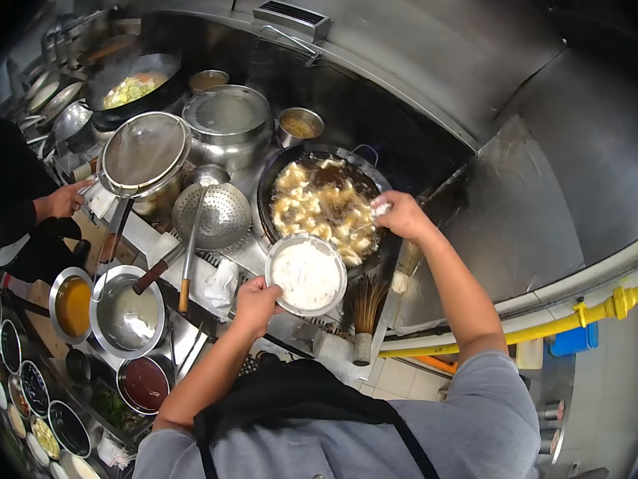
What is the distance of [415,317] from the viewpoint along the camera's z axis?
63.2 centimetres

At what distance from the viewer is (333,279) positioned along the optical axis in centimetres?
49.3

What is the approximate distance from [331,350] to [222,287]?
32.7 centimetres

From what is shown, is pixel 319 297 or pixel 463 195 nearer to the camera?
pixel 319 297

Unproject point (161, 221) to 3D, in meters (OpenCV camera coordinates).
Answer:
(-0.487, -0.060, 0.643)

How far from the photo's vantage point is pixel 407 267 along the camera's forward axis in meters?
0.809

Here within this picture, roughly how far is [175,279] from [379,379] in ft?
4.473

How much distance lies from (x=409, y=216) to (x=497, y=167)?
0.409 m

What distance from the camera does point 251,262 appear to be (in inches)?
27.57

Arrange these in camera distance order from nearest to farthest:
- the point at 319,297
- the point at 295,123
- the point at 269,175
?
the point at 319,297, the point at 269,175, the point at 295,123

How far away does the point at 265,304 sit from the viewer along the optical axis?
1.242ft

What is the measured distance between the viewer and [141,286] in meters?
0.427

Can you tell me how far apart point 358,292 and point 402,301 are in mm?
159

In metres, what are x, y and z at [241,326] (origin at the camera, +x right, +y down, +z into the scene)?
(-0.122, 0.132, 0.349)

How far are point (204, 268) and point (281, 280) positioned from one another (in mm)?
269

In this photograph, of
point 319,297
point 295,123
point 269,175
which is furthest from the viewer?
point 295,123

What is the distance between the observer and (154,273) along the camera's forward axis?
45.8 centimetres

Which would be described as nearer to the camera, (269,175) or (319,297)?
(319,297)

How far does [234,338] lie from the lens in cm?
33.7

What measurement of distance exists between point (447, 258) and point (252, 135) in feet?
2.354

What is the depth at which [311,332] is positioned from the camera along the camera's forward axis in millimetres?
609

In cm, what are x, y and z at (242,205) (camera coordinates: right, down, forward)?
(-23.5, -10.3, 72.4)
